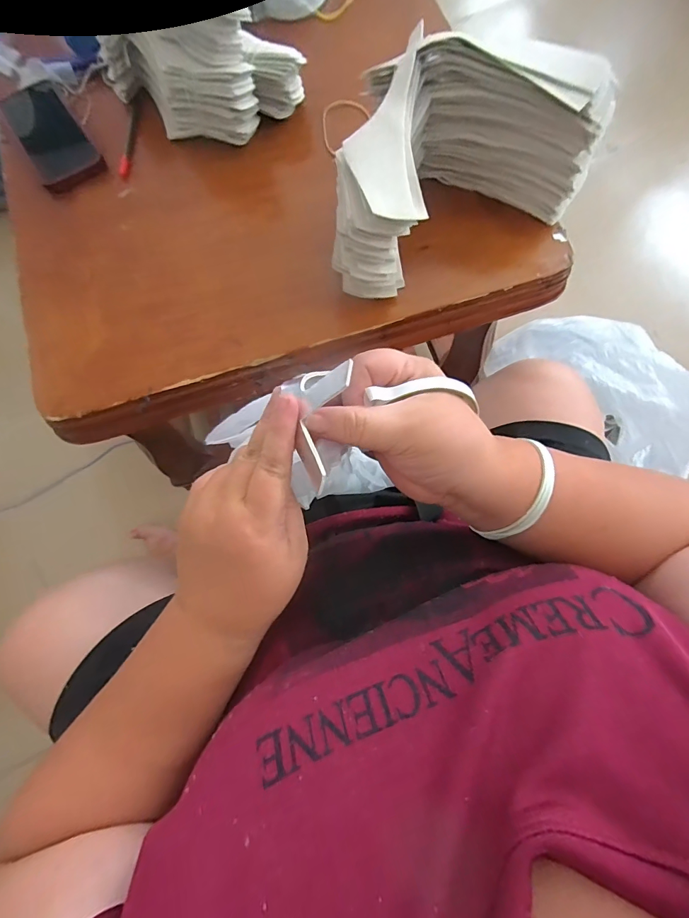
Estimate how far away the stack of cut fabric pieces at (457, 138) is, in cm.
42.0
